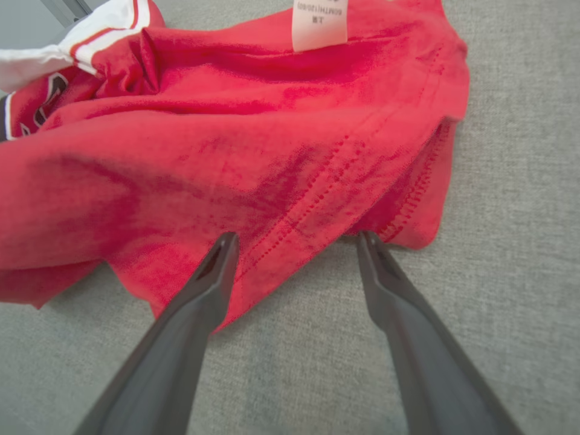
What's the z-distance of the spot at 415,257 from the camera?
11.5 centimetres.
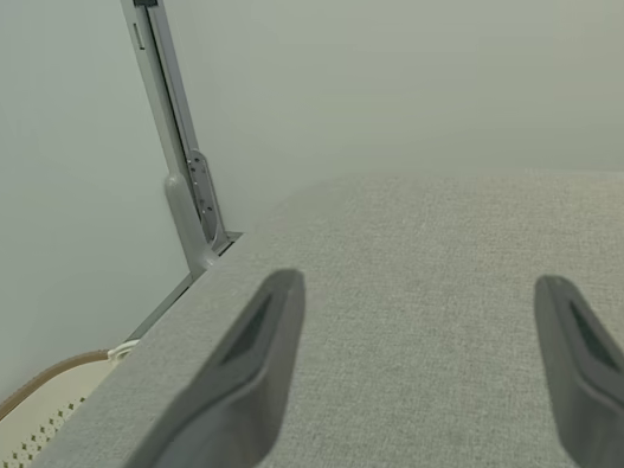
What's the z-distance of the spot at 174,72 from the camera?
99.7 centimetres.
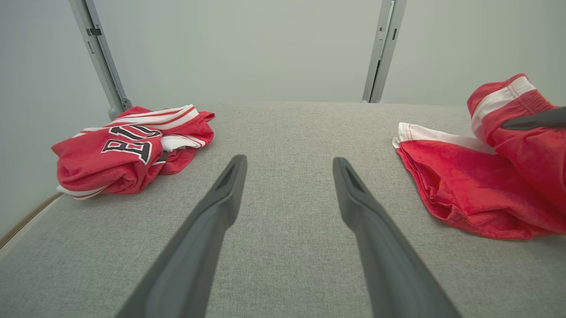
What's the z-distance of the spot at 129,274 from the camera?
18.6 centimetres.
